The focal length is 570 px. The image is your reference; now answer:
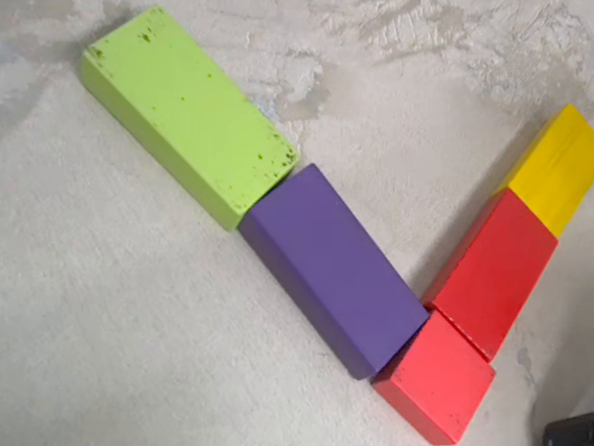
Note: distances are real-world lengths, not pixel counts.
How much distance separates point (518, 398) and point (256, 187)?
4.70 inches

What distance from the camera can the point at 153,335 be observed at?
166 millimetres

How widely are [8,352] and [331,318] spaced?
0.085 metres

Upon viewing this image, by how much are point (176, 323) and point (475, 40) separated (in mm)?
178

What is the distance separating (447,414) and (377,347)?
3.1 centimetres

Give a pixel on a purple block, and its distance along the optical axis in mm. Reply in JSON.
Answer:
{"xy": [331, 269], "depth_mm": 182}

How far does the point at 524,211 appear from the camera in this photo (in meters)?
0.218

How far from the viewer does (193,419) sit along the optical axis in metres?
0.160

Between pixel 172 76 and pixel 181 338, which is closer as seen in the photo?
pixel 181 338

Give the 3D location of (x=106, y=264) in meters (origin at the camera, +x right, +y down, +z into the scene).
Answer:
(-0.051, 0.012, 0.170)

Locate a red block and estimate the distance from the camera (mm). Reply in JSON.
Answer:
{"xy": [493, 273], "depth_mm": 202}

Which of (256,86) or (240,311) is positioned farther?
(256,86)

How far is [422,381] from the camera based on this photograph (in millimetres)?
175

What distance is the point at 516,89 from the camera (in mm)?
259

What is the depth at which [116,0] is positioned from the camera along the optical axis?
203 millimetres

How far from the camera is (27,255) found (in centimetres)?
16.4

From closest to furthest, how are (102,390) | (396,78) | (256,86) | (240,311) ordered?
1. (102,390)
2. (240,311)
3. (256,86)
4. (396,78)

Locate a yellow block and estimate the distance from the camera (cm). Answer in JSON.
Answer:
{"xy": [559, 165], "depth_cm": 23.9}

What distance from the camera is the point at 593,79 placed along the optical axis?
0.938ft

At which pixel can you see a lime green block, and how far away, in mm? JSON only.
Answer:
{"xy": [186, 116], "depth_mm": 185}

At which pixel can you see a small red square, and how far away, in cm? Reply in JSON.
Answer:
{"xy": [435, 381], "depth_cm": 17.7}

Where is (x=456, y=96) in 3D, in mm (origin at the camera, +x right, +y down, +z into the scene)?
(68, -49, 242)
